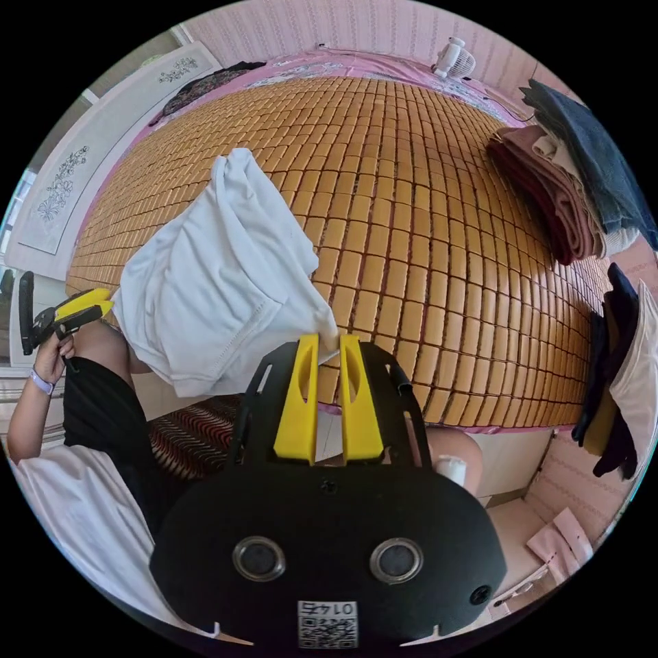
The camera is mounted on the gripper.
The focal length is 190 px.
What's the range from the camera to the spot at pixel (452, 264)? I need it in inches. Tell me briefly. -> Maybe 6.6 inches.
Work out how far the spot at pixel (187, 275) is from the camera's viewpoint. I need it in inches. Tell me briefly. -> About 5.9 inches from the camera.
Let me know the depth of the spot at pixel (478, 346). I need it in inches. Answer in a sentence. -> I'd estimate 6.4 inches.
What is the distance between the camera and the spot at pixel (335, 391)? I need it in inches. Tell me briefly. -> Roughly 6.8 inches from the viewpoint.
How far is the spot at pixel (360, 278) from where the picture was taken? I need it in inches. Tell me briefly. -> Looks like 6.9 inches.
